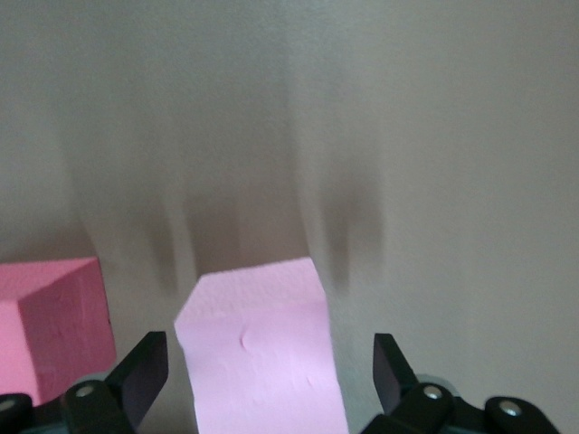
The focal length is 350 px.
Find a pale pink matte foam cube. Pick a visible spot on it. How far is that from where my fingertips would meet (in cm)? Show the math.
Where the fingertips would meet: at (270, 353), depth ≈ 16.4 cm
Pale pink matte foam cube: at (258, 353), depth ≈ 13.0 cm
Forward = object depth - fingertip depth = 13.0 - 16.4 = -3.4 cm
Right of the fingertips ≈ -0.2 cm
Down from the fingertips ≈ -1.3 cm
Total distance = √(forward² + right² + down²) = √((-3.4)² + (-0.2)² + (-1.3)²) = 3.6 cm
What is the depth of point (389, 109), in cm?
17.9
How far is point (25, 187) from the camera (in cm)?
17.8
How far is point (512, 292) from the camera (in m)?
0.20
